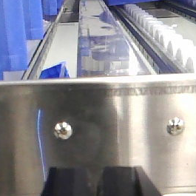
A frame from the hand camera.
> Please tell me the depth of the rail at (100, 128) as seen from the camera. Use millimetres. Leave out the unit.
193
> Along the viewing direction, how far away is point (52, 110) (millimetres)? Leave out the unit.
186
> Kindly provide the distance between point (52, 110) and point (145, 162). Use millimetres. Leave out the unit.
58
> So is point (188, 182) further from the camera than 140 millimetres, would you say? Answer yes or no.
yes
